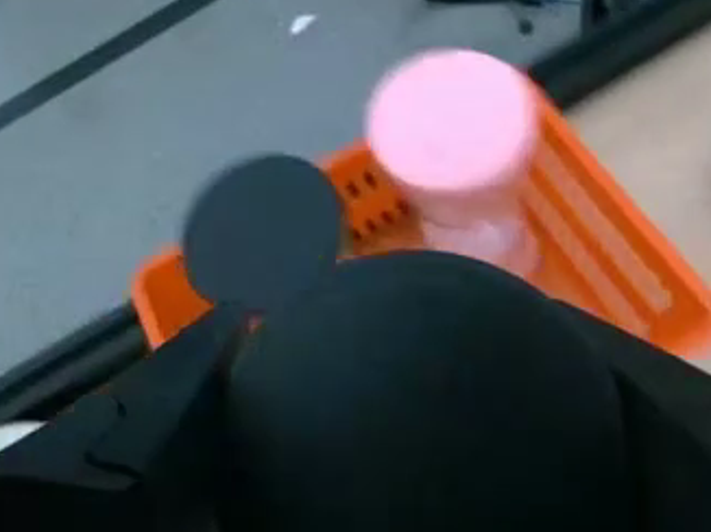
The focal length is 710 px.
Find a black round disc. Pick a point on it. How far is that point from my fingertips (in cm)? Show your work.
Where the fingertips would meet: at (389, 326), depth ≈ 11.0 cm
Black round disc: at (262, 234), depth ≈ 18.3 cm
Ahead = object depth - fingertip depth = 18.3 - 11.0 = 7.3 cm
Right of the fingertips ≈ -2.6 cm
Down from the fingertips ≈ -1.1 cm
Distance = √(ahead² + right² + down²) = √(7.3² + (-2.6)² + (-1.1)²) = 7.8 cm
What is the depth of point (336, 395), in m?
0.073
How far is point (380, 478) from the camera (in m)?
0.070
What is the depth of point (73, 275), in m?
1.367
